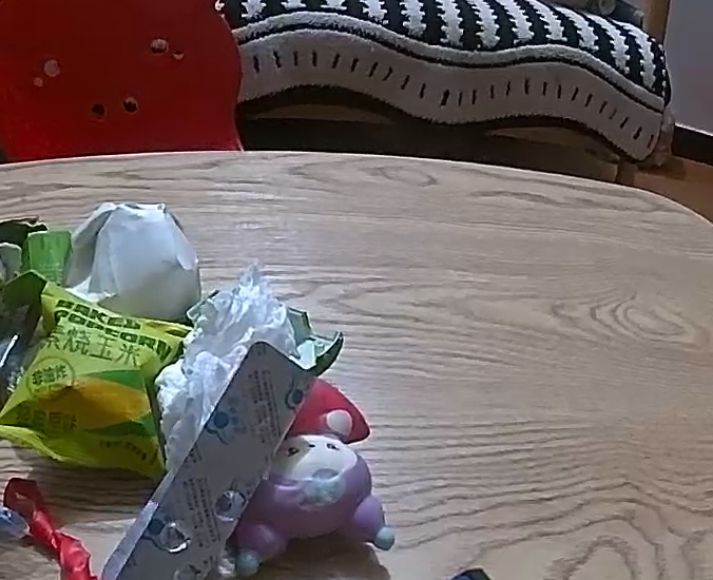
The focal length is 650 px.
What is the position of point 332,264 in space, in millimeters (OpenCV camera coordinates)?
(-15, -16, 412)

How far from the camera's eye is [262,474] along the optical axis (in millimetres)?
224

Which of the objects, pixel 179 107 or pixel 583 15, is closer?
pixel 179 107

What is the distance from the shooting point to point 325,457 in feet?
0.782

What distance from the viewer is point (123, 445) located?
0.246 m

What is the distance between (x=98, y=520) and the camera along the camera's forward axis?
24.1 centimetres

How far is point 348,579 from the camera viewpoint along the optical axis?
23.8cm

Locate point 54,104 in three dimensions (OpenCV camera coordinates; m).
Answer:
(-0.361, -0.247, 0.730)

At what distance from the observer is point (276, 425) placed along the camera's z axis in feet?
0.747

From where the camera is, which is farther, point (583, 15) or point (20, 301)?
point (583, 15)

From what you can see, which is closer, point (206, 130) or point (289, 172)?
point (289, 172)

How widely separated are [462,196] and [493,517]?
0.293 meters

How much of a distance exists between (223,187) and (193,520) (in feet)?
1.038

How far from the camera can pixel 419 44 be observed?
0.997m

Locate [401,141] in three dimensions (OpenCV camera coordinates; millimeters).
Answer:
(85, -253, 1092)

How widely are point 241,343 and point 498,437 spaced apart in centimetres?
13.6

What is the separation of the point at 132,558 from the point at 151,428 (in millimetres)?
64

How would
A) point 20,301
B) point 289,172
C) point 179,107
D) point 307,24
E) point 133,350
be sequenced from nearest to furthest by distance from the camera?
point 133,350 → point 20,301 → point 289,172 → point 179,107 → point 307,24

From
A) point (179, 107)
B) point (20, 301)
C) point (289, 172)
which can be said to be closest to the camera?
point (20, 301)

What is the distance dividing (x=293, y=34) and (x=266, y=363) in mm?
857

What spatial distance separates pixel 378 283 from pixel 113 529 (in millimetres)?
222

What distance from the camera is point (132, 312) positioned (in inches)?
12.02

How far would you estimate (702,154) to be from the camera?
203.4 cm
